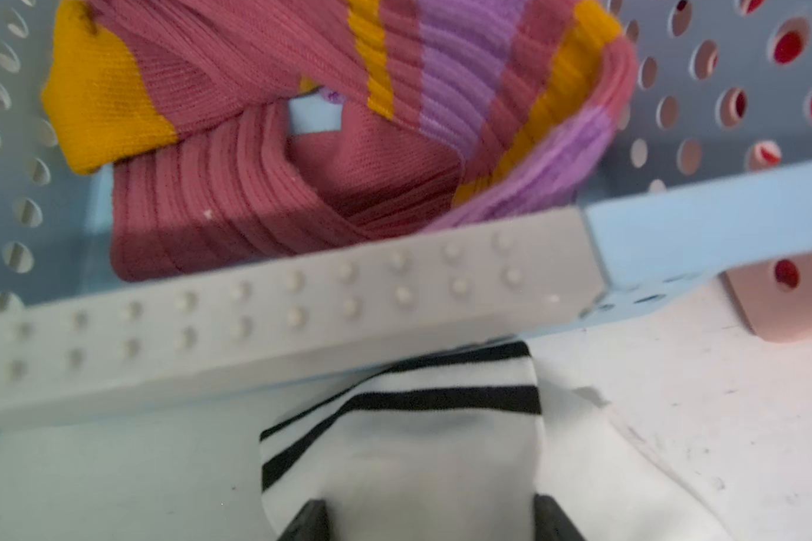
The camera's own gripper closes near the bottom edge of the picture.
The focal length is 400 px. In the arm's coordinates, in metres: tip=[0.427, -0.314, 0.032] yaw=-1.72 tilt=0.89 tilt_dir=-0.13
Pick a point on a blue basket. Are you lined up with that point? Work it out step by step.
Blue basket: at (791, 214)
Where the gripper would land if lowered vertically: (430, 517)
Offset right in the picture: about 0.046 m
Offset up in the picture: about 0.035 m
Picture right, in the arm's axes = (cos(yaw), sin(yaw)) = (cos(-1.72), sin(-1.72)) = (-0.149, -0.989)
Picture up, in the arm's axes = (-sin(yaw), cos(yaw)) = (0.989, -0.149)
Move = offset right * picture right + offset up * picture up = 0.046 * (-0.149, -0.989) + 0.035 * (0.989, -0.149) = (0.028, -0.051) m
Target = tip + move = (0.427, -0.314) + (0.028, -0.051) = (0.455, -0.365) m
Distance to move = sqrt(0.028^2 + (-0.051)^2) = 0.058 m
Lined up (within 0.02 m)? 0.058 >= 0.02, so no
